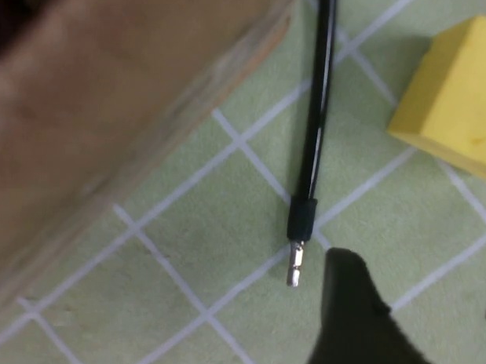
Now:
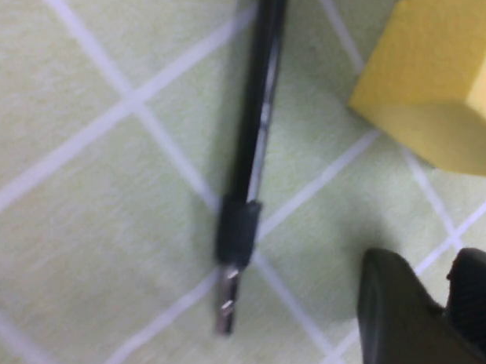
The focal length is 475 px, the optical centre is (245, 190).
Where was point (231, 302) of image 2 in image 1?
[298, 265]
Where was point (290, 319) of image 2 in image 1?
hidden
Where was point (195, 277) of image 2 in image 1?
[279, 246]
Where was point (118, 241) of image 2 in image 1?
[233, 222]
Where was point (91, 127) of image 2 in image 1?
[217, 157]
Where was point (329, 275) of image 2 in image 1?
[378, 253]
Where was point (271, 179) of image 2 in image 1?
[329, 185]
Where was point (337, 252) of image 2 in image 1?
[384, 237]
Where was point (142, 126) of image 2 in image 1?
[245, 155]
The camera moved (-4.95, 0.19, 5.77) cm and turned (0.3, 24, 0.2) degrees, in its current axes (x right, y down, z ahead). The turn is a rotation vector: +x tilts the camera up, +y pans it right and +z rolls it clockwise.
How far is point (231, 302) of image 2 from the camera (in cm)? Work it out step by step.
Same point in image 1: (298, 265)
Lens distortion: small
With the camera's turn undone = (298, 265) rotated by (-0.3, -24, -0.2) degrees = (94, 271)
Shift in x = 94 − 231 = -137 px
Pixels from centre = 94 − 245 = -151 px
Depth = (focal length × move right − pixels from centre × move ahead) / shift = (475 × (-4.95) − (-151) × 5.77) / (-137) = (-2351.25 − (-871.27)) / (-137) = -1479.98 / (-137) = 10.8 cm
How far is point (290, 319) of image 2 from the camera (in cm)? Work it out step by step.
Same point in image 1: hidden, so can't triangulate
Depth ≈ 12.5 cm
